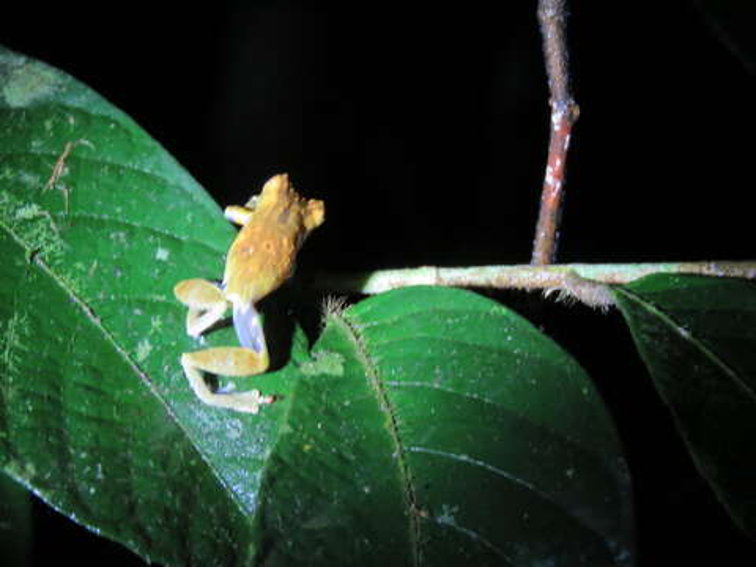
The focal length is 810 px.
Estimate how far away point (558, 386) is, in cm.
9.0
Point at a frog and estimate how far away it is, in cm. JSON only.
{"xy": [246, 290], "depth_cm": 12.4}
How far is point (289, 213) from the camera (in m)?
0.14
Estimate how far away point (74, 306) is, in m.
0.09
